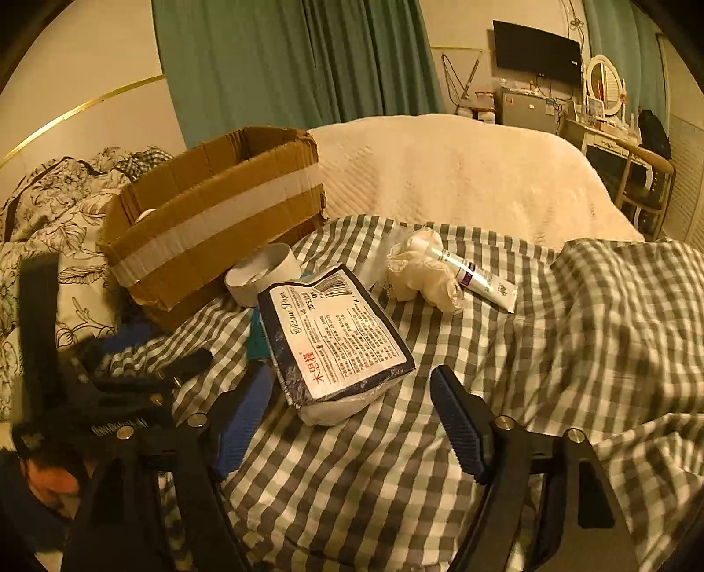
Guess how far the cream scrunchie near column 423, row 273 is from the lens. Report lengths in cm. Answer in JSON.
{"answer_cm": 21.6}

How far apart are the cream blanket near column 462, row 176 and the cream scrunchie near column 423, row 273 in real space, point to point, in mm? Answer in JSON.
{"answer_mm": 251}

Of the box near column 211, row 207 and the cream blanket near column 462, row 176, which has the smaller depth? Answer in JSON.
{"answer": "box"}

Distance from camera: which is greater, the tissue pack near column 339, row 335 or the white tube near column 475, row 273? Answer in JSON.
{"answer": "white tube"}

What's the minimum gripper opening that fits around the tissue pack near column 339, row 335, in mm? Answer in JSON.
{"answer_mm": 84}

